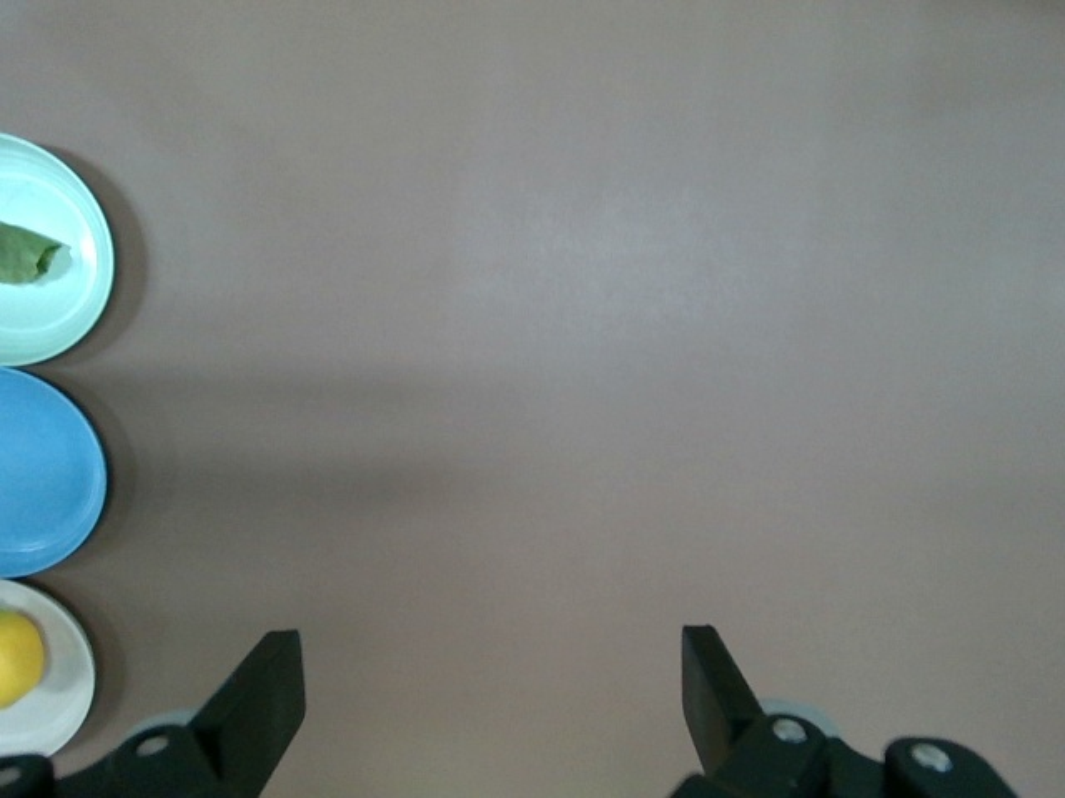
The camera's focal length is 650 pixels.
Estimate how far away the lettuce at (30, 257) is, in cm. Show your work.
Actual size: about 4.4 cm
Edge pixels: (30, 230), (30, 280)
Size in the image = 280 - 230 = 50 px
Depth = focal length * actual size / size in the image = 650 * 4.4 / 50 = 57.2 cm
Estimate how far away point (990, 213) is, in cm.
61.8
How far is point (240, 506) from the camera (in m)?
0.62
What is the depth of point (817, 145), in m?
0.60
